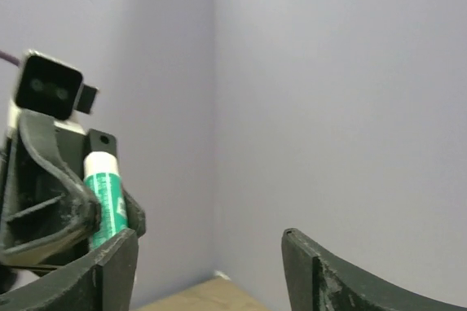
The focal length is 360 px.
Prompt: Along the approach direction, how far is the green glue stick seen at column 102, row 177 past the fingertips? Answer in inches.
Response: Estimated 2.0 in.

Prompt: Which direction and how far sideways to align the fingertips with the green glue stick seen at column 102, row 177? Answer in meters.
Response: My estimate is 0.056 m to the left.

